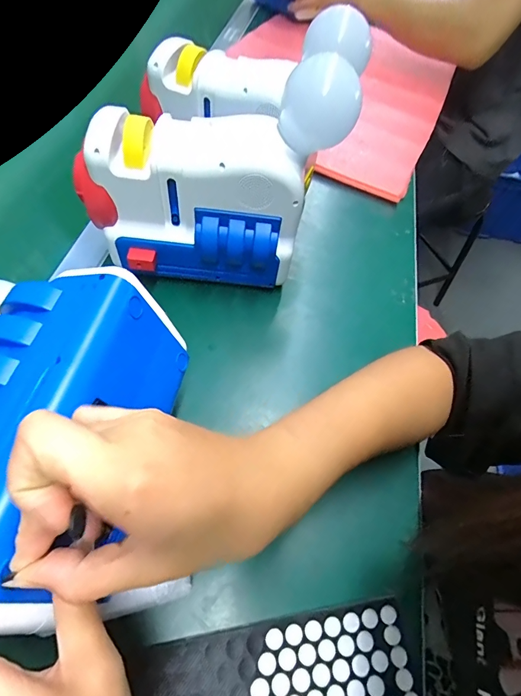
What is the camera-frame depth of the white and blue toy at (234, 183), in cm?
33.1
